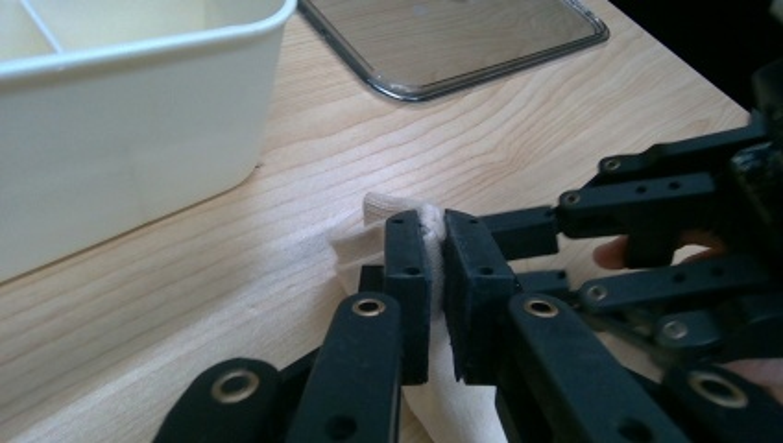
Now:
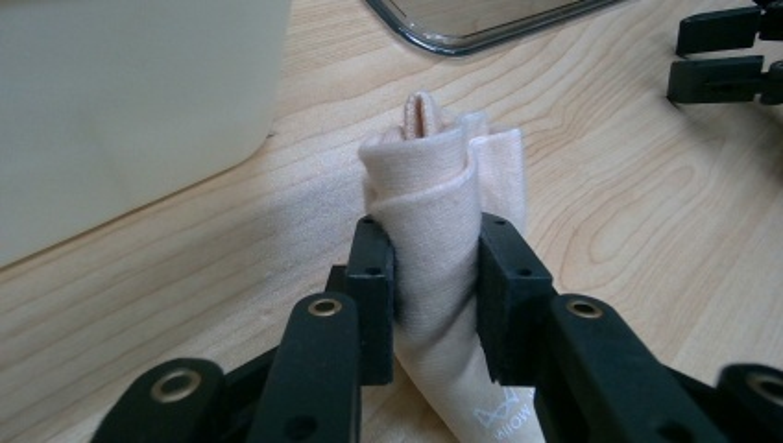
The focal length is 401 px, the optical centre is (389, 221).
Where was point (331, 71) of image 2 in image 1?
[310, 114]
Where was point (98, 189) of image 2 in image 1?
[123, 203]
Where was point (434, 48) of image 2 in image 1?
[398, 96]
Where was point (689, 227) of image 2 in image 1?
hidden
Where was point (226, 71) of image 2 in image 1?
[227, 115]
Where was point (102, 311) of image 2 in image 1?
[118, 302]
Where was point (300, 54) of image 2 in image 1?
[284, 100]
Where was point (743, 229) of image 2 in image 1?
hidden
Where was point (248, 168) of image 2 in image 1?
[239, 192]
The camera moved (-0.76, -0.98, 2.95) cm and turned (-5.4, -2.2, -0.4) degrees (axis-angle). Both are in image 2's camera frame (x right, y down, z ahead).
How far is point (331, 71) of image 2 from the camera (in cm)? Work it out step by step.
Match in image 1: (310, 114)
Lens distortion: small
Without the rotation = (310, 114) rotated by (5.4, 2.2, 0.4) degrees = (325, 73)
Parallax in x = 325 - 331 = -6 px, too small to triangulate
Depth ≈ 16.5 cm
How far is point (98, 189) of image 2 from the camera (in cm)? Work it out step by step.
Match in image 1: (123, 203)
Lens distortion: small
Without the rotation = (123, 203) rotated by (5.4, 2.2, 0.4) degrees = (143, 164)
Parallax in x = 143 - 98 = 45 px
Pixels from centre = 143 - 389 = -246 px
Depth = (focal length × move right - pixels from centre × move ahead) / parallax = (401 × (-0.76) - (-246) × 2.95) / 45 = (-304.76 - (-725.7)) / 45 = 420.94 / 45 = 9.4 cm
